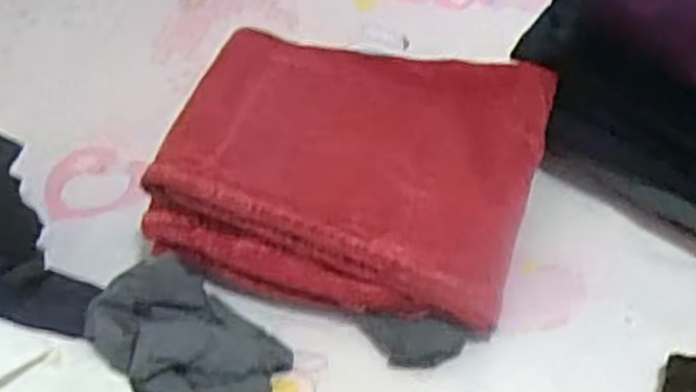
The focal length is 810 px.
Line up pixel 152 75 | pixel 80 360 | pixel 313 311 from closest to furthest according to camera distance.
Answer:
pixel 80 360
pixel 313 311
pixel 152 75

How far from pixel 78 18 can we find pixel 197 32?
147 mm

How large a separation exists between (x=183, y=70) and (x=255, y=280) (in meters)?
0.348

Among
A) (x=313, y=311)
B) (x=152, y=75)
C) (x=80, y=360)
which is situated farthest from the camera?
(x=152, y=75)

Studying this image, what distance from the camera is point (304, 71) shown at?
733mm

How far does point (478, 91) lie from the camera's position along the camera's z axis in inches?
28.15

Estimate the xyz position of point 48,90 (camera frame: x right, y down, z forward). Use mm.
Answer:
(-330, -117, 925)

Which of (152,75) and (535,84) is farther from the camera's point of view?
(152,75)

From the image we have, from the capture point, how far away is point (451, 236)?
0.663 metres

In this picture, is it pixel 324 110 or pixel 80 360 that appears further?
pixel 324 110

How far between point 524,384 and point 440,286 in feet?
0.326

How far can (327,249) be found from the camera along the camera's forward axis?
25.18 inches

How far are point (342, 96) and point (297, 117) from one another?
0.044 metres

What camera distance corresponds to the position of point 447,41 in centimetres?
98.3

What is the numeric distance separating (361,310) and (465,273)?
88mm

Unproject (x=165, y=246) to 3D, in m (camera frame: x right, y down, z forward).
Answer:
(-0.150, 0.042, 0.683)

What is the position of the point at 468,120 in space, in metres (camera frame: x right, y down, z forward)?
(0.107, -0.067, 0.710)

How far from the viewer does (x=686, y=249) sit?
0.693 metres

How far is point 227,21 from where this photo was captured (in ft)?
3.184

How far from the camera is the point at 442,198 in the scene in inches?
26.86

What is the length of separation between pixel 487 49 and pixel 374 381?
51.7 centimetres

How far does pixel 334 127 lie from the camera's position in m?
0.705
